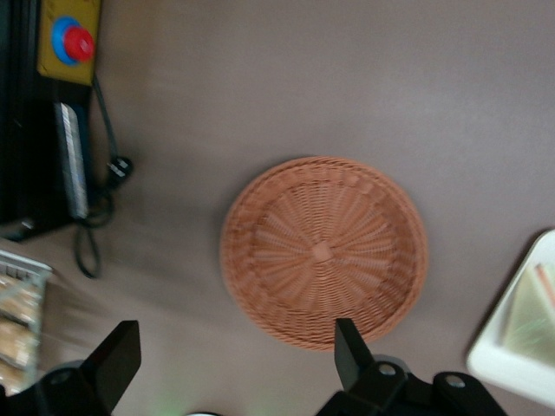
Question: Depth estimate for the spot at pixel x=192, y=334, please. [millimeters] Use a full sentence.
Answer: The spot at pixel x=192, y=334 appears at a camera distance of 604 mm.

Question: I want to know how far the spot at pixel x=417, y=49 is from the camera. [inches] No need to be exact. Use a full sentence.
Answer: From the lens, the spot at pixel x=417, y=49 is about 18 in away.

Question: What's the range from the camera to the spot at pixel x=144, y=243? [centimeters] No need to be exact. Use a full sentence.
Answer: The distance between the lens and the spot at pixel x=144, y=243 is 57 cm.

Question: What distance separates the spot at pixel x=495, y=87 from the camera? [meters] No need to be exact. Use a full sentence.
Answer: The spot at pixel x=495, y=87 lies at roughly 0.45 m from the camera.

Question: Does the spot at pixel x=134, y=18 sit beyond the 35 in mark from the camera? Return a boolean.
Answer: false

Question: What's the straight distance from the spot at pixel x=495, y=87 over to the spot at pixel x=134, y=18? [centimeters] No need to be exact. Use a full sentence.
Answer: Measured in 3D, the distance from the spot at pixel x=495, y=87 to the spot at pixel x=134, y=18 is 52 cm.

